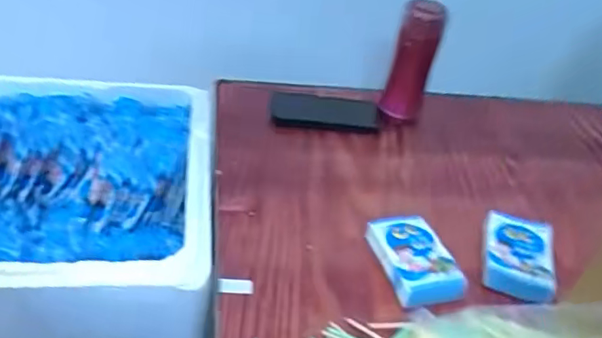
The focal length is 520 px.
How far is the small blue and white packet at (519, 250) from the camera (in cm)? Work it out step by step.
Edges: (519, 217), (519, 300)
Real size ≈ 9.4 cm
Size in pixels = 300 − 217 = 83 px
Depth = focal length × real size / size in pixels = 520 × 9.4 / 83 = 58.9 cm
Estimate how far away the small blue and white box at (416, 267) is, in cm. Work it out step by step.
Edges: (393, 217), (439, 303)
Real size ≈ 10.7 cm
Size in pixels = √((439 − 393)² + (303 − 217)²) = 98 px
Depth = focal length × real size / size in pixels = 520 × 10.7 / 98 = 56.8 cm
